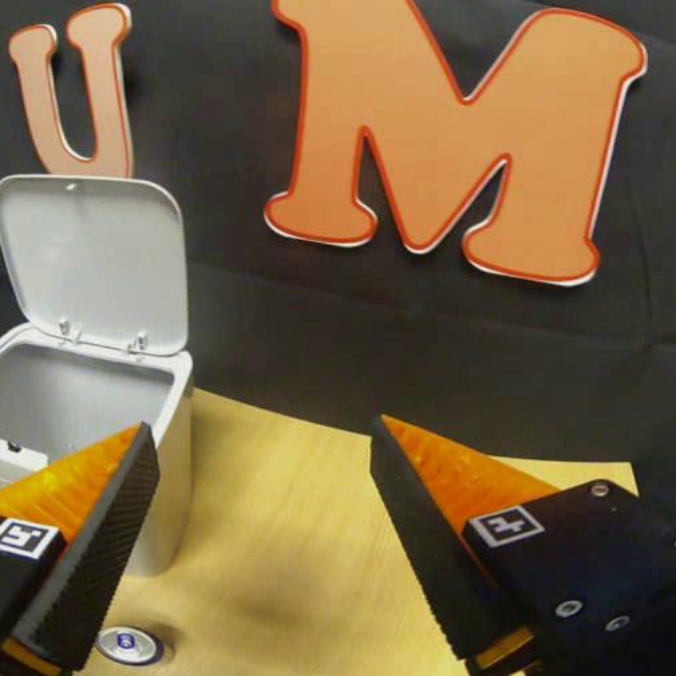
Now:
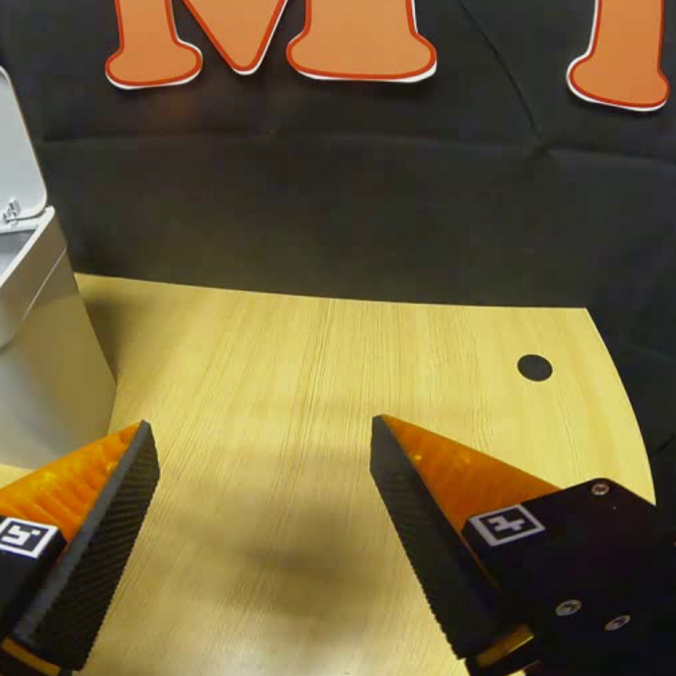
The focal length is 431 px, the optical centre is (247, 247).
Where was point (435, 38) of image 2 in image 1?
[602, 244]
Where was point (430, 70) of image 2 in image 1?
[587, 276]
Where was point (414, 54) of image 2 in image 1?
[579, 259]
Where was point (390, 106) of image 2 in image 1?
[536, 298]
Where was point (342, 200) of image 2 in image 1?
[462, 372]
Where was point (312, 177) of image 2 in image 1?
[444, 350]
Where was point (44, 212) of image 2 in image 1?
[178, 355]
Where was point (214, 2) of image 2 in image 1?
[410, 170]
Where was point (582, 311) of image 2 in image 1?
[626, 464]
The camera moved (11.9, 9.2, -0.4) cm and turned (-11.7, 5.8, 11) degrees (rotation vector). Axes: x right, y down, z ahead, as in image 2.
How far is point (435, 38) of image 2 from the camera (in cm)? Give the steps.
Match in image 1: (602, 244)
Lens distortion: too large to triangulate
Depth ≈ 34.3 cm
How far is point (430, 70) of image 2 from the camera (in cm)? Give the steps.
Match in image 1: (587, 276)
Lens distortion: too large to triangulate
Depth ≈ 36.6 cm
